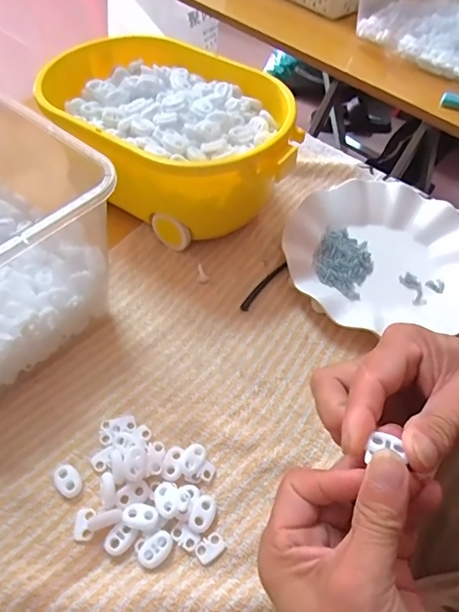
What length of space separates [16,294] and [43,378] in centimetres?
7.0

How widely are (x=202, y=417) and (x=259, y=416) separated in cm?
4.2

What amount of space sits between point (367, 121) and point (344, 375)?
1328 mm

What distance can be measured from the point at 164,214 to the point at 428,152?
3.746 ft

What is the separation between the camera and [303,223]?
16.85 inches

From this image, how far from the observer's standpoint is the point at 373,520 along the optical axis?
0.20m

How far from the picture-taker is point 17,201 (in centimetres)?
37.4

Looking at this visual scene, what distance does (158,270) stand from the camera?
1.352 ft

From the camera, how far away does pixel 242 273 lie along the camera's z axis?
0.42 metres

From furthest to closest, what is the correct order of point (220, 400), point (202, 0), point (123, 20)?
1. point (123, 20)
2. point (202, 0)
3. point (220, 400)

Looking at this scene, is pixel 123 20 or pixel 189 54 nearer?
pixel 189 54

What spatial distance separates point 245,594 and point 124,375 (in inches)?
6.70

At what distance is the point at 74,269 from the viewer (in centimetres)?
32.7

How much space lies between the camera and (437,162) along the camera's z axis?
130.7 centimetres

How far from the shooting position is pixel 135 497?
0.967 ft

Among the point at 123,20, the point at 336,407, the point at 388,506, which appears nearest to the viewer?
the point at 388,506

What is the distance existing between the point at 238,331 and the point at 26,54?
1812mm

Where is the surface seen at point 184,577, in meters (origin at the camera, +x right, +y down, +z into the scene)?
(-0.027, 0.164, 0.272)

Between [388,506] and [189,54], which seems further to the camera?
[189,54]

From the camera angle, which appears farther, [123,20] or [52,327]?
[123,20]

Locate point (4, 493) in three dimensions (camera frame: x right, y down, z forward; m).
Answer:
(-0.148, 0.123, 0.296)

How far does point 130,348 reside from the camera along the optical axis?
36.4 centimetres

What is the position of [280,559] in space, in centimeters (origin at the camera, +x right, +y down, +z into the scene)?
(2.5, 12.4, 22.0)
